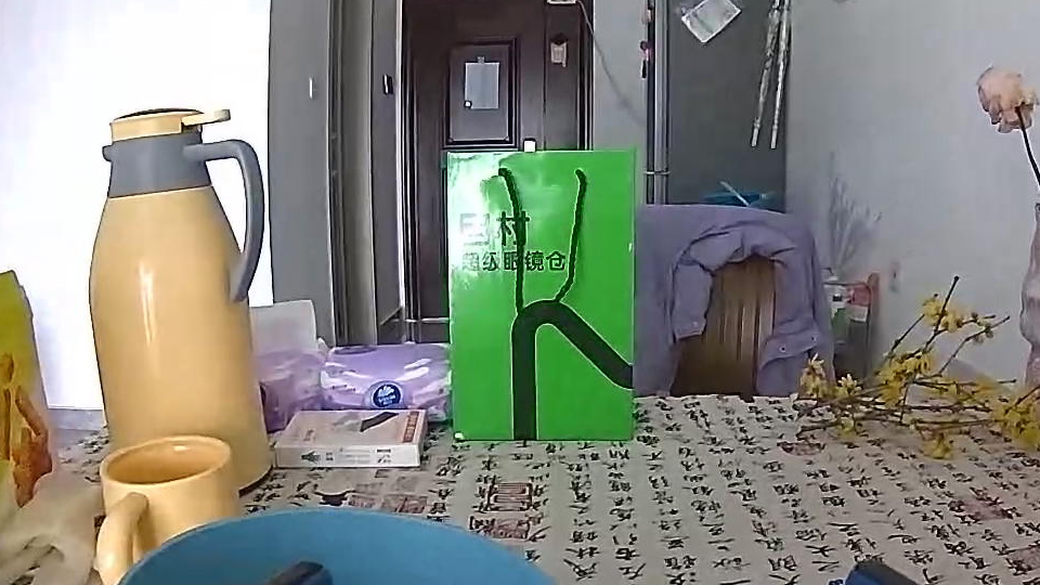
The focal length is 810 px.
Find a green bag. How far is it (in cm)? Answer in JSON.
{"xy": [543, 228], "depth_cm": 72.7}
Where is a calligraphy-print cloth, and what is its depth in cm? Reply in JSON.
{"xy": [700, 546], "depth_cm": 55.6}
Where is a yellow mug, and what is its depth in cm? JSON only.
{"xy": [140, 502], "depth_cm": 43.8}
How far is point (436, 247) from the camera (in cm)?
502.2
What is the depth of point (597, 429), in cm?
76.9
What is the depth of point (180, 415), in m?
0.58
